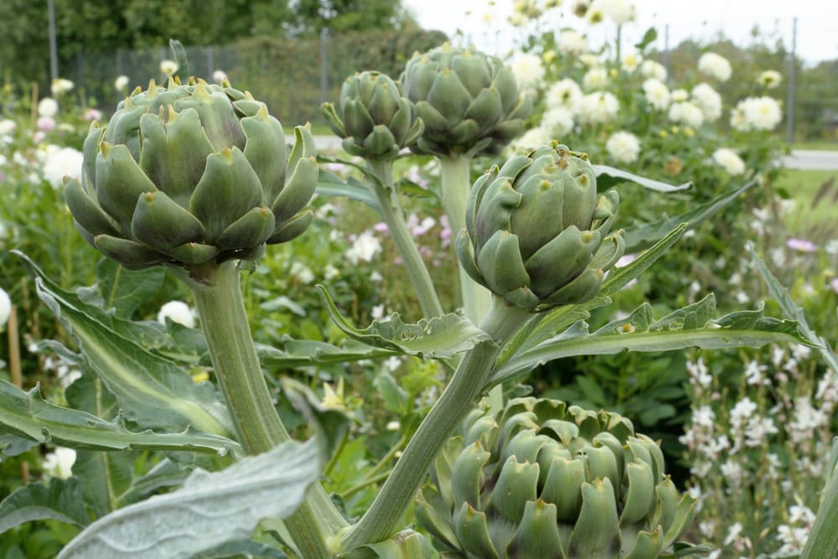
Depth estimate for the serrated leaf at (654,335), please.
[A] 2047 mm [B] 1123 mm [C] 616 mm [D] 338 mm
[C] 616 mm
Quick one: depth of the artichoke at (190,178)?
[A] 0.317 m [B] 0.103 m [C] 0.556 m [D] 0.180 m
[C] 0.556 m
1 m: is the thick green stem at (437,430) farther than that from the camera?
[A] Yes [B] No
[B] No
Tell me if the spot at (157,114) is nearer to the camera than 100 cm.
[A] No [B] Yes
[B] Yes
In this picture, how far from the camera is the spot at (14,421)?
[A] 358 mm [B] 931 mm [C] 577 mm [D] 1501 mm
[C] 577 mm
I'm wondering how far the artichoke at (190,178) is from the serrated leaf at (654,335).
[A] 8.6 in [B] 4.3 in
[A] 8.6 in
